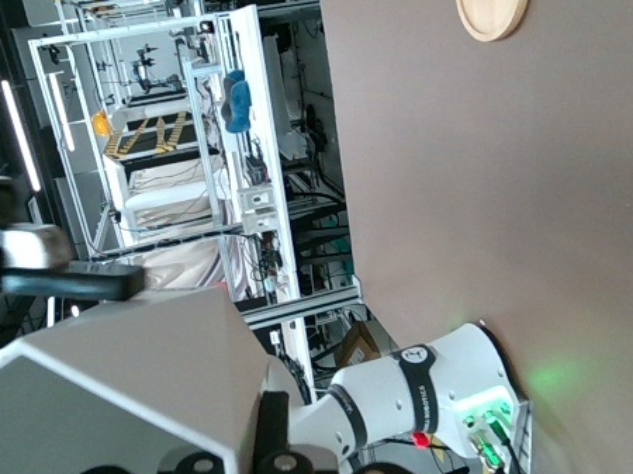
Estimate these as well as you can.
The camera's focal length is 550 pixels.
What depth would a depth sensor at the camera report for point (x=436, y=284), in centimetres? 97.6 cm.
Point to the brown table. (x=571, y=206)
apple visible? No.
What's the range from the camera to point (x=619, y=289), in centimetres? 54.6 cm.
